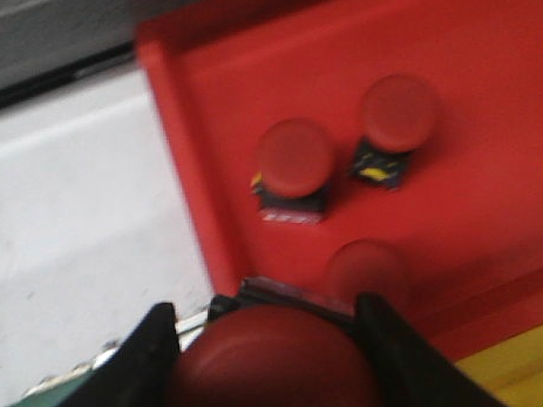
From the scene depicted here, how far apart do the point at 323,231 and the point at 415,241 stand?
0.173 ft

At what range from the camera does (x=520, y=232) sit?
33.1cm

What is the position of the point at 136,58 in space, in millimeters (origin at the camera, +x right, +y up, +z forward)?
(-89, 96, 376)

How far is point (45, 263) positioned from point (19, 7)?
5.71 inches

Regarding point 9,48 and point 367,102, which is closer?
point 367,102

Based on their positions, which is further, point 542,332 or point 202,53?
point 202,53

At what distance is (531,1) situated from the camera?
0.37 m

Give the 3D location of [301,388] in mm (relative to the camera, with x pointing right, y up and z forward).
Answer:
(5, -28, 88)

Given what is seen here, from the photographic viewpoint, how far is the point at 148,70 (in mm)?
340

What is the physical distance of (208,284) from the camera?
332 mm

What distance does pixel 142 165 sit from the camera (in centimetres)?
35.6

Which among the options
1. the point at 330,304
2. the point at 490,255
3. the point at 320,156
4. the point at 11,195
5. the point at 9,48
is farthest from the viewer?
the point at 11,195

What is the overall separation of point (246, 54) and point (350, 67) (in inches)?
2.62

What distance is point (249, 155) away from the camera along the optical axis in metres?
0.35

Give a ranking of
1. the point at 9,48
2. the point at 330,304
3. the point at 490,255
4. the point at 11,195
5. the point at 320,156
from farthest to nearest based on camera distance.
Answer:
the point at 11,195, the point at 490,255, the point at 9,48, the point at 320,156, the point at 330,304

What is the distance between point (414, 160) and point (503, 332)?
0.11 metres

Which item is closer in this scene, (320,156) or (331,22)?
(320,156)

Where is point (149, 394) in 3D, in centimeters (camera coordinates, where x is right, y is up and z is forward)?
(-1.8, -2.8, 8.4)

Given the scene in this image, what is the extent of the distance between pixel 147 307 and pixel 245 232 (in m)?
0.07

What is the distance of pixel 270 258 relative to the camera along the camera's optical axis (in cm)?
33.2

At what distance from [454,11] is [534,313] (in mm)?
194

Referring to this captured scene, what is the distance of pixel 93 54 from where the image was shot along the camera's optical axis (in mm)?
354

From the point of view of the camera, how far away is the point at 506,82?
0.36 m
